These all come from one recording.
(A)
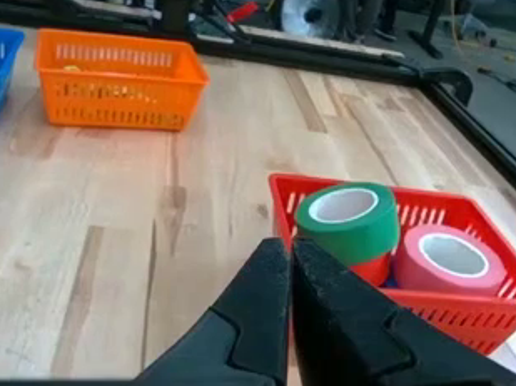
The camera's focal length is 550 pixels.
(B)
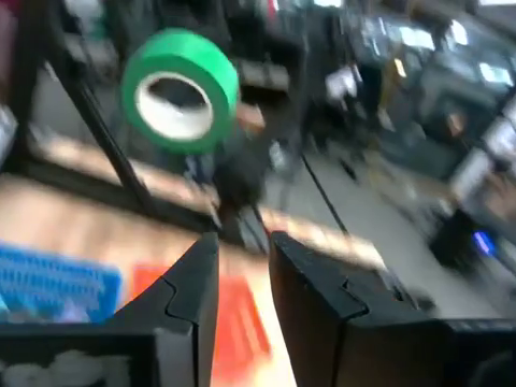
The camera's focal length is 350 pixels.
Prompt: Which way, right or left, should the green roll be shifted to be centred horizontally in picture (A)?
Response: left

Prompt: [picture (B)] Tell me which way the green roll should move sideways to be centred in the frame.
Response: right

